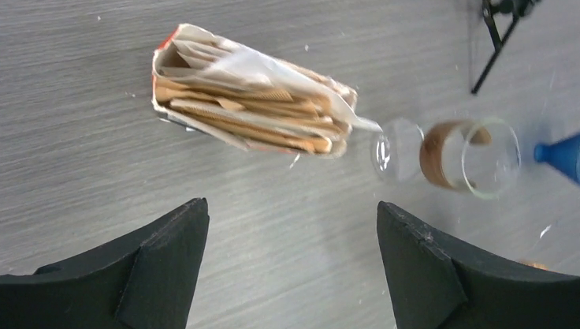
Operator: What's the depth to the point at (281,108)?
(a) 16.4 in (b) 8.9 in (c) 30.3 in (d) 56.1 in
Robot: b
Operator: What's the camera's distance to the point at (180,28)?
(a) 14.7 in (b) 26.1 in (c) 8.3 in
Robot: c
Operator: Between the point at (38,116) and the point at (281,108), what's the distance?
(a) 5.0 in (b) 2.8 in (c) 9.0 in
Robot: c
